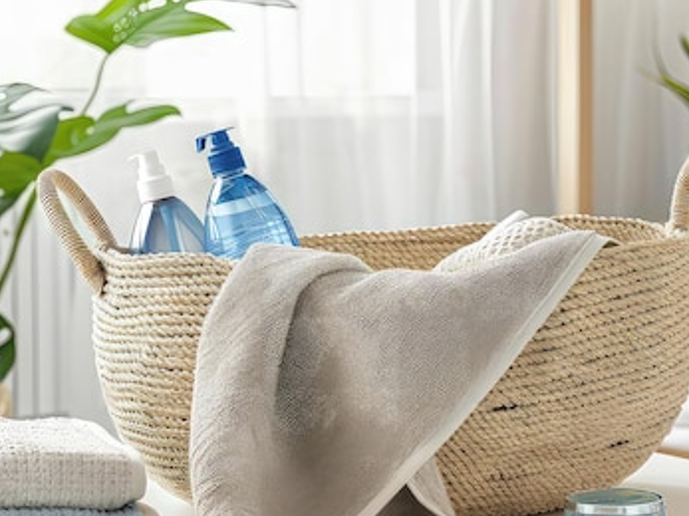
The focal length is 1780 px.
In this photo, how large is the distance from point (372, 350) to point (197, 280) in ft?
0.41

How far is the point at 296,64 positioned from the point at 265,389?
5.72 feet

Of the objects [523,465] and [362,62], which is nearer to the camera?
[523,465]

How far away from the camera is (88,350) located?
2.59 meters

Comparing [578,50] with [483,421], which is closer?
[483,421]

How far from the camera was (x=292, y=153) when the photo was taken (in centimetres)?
270

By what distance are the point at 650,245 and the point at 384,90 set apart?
1.75m

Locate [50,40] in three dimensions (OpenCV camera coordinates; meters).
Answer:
(-0.42, -0.31, 2.51)

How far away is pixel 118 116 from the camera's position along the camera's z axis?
7.29 feet

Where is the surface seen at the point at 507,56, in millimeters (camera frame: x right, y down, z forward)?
(271, -336, 2976)

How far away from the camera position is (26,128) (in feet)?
6.72

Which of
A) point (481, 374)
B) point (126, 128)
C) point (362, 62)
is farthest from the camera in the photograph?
point (362, 62)

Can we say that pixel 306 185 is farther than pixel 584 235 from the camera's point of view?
Yes

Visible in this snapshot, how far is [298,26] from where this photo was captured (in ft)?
8.82

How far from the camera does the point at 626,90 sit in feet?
10.3

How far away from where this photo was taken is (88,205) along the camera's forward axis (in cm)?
118

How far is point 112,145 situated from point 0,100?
1.37 feet

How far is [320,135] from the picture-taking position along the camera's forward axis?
273 centimetres

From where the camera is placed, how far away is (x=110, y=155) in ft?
8.36

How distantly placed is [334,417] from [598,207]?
7.25 ft

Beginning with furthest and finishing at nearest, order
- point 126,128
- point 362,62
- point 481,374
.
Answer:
point 362,62 → point 126,128 → point 481,374

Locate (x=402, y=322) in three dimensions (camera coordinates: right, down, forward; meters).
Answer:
(0.03, 0.04, 0.98)

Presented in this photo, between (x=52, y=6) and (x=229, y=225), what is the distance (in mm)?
1460
